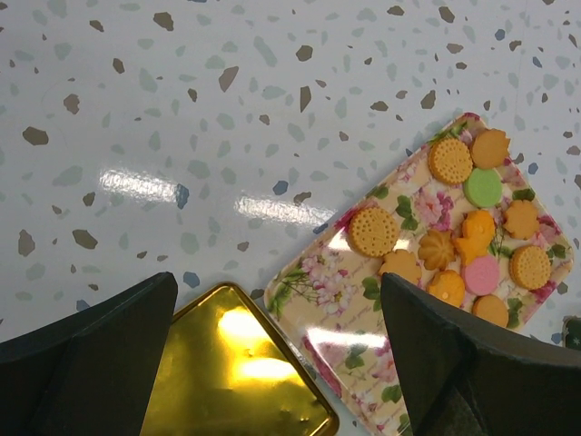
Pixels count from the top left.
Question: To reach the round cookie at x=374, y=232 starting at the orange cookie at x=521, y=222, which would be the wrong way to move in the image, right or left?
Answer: Right

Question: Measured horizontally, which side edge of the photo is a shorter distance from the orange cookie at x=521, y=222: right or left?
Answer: Right

